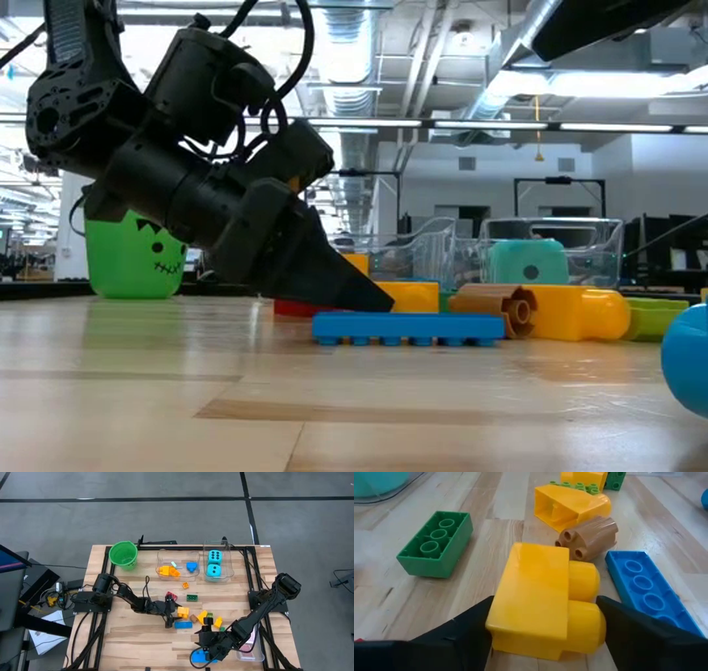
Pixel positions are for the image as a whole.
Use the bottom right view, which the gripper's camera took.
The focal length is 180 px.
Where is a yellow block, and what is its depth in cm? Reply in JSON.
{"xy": [542, 604], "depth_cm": 8.9}
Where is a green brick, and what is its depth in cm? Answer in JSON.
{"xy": [437, 543], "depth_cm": 13.5}
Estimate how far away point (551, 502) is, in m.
0.174
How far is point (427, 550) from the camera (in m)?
0.136
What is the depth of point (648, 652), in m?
0.064
